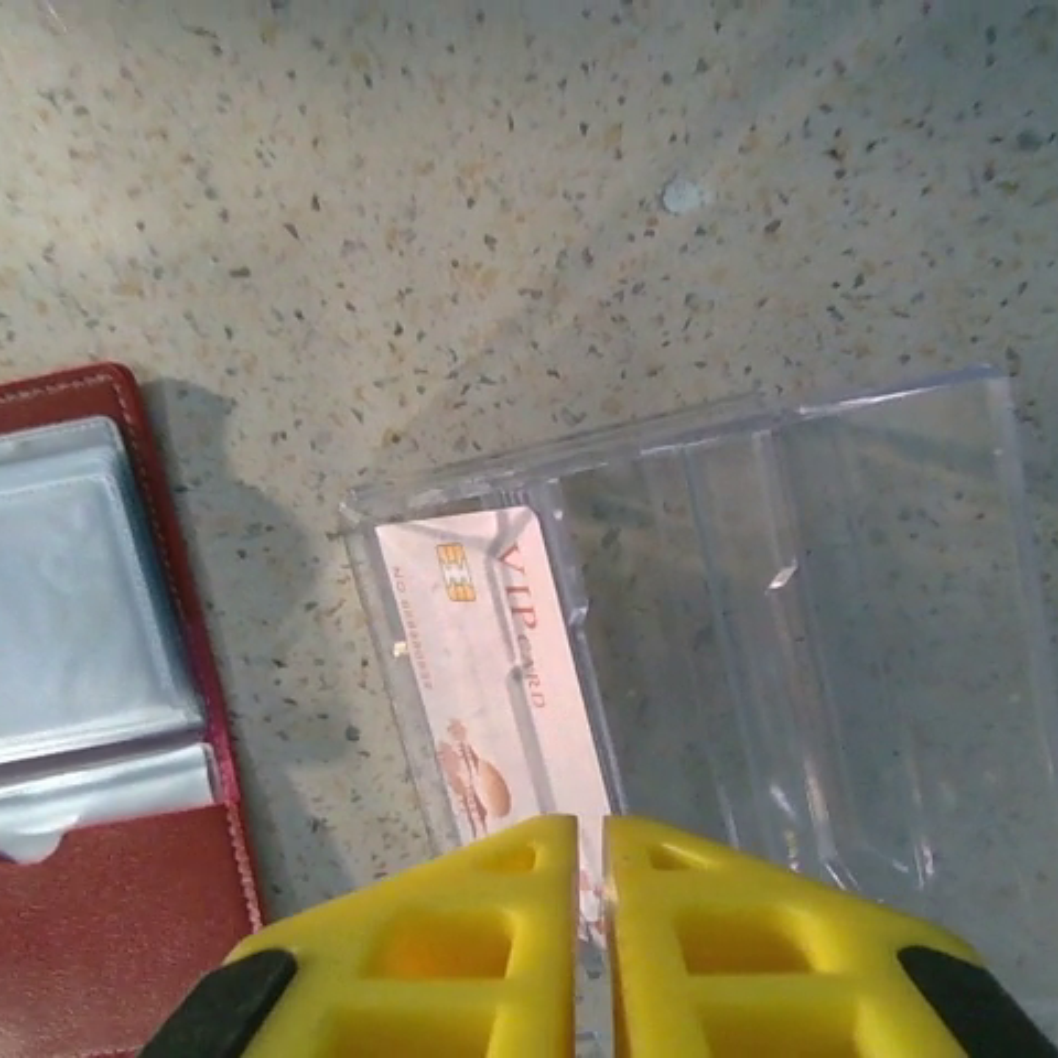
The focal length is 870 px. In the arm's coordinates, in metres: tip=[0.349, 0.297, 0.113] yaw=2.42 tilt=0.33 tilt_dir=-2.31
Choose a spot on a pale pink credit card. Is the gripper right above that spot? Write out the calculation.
Pale pink credit card: pixel (477, 640)
Spot straight below the gripper: (587, 699)
Gap right in the picture ~ -0.021 m
Gap up in the picture ~ 0.006 m
Picture right, in the arm's axes = (cos(yaw), sin(yaw)) = (cos(2.42), sin(2.42)) = (-0.751, 0.661)
Picture up, in the arm's axes = (-sin(yaw), cos(yaw)) = (-0.661, -0.751)
Move = gap right * picture right + gap up * picture up = -0.021 * (-0.751, 0.661) + 0.006 * (-0.661, -0.751) = (0.012, -0.018) m
New position = tip + move = (0.349, 0.297) + (0.012, -0.018) = (0.361, 0.279) m
Length of the move = sqrt(0.012**2 + (-0.018)**2) = 0.022 m
Lined up (within 0.02 m)? 0.022 >= 0.02, so no
